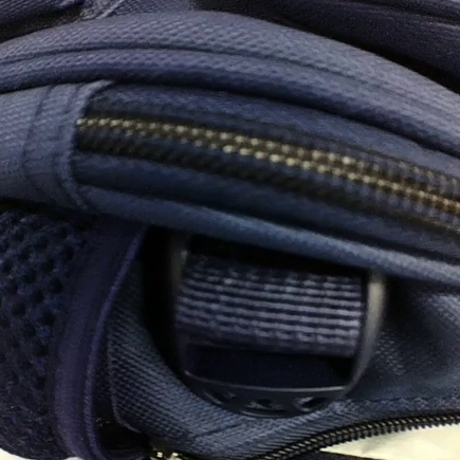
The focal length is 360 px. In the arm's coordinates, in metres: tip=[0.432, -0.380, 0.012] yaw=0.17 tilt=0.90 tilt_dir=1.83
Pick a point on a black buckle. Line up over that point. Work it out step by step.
Black buckle: pixel (250, 382)
Spot straight below the gripper: (234, 425)
Gap right in the image: about 0.008 m
Gap up in the image: about 0.010 m
Image right, in the arm's axes = (cos(yaw), sin(yaw)) = (cos(0.17), sin(0.17)) = (0.986, 0.169)
Image up, in the arm's axes = (-sin(yaw), cos(yaw)) = (-0.169, 0.986)
Move = gap right * image right + gap up * image up = 0.008 * (0.986, 0.169) + 0.010 * (-0.169, 0.986) = (0.006, 0.011) m
Target = tip + move = (0.432, -0.380) + (0.006, 0.011) = (0.438, -0.369) m
Distance to move = sqrt(0.006^2 + 0.011^2) = 0.013 m
Lined up already (within 0.02 m)? 0.013 < 0.02, so yes
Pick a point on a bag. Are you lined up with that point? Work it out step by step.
Bag: pixel (224, 234)
Spot straight below the gripper: (234, 425)
Gap right in the image: about 0.006 m, ignoring height (the point only appears left of the landing spot because of the viewpoint)
Gap up in the image: about 0.028 m
Image right, in the arm's axes = (cos(yaw), sin(yaw)) = (cos(0.17), sin(0.17)) = (0.986, 0.169)
Image up, in the arm's axes = (-sin(yaw), cos(yaw)) = (-0.169, 0.986)
Move = gap right * image right + gap up * image up = 0.006 * (0.986, 0.169) + 0.028 * (-0.169, 0.986) = (0.001, 0.029) m
Target = tip + move = (0.432, -0.380) + (0.001, 0.029) = (0.433, -0.351) m
Distance to move = sqrt(0.001^2 + 0.029^2) = 0.029 m
Lined up (within 0.02 m)? 0.029 >= 0.02, so no
